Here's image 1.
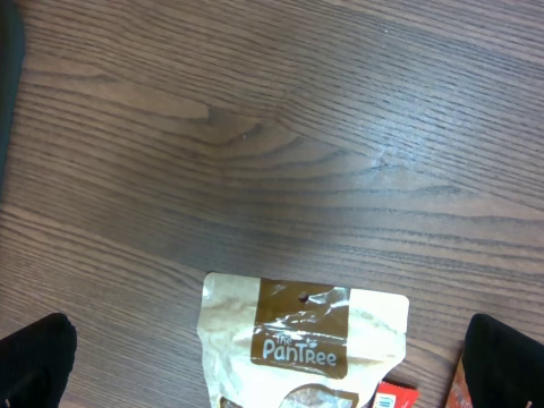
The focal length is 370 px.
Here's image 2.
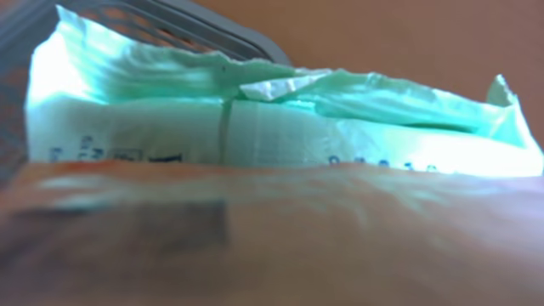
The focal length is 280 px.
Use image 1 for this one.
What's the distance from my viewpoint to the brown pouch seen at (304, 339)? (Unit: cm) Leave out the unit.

27.1

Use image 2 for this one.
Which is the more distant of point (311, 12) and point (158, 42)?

point (311, 12)

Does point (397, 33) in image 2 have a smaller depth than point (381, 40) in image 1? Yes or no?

no

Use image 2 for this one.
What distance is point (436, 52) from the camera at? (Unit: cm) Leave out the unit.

45.9

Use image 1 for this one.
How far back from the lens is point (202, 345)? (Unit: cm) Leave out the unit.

28.5

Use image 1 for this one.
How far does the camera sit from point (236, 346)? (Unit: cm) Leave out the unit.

27.1

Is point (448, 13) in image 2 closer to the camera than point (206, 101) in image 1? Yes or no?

no

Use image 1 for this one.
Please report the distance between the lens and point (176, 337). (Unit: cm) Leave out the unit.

30.2

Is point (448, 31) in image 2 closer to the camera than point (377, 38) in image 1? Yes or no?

no

